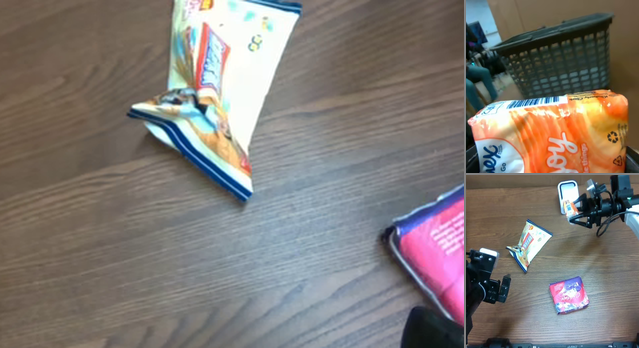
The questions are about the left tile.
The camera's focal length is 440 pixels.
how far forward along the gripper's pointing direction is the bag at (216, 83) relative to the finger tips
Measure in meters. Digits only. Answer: 0.323
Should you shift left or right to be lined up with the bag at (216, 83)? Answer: right
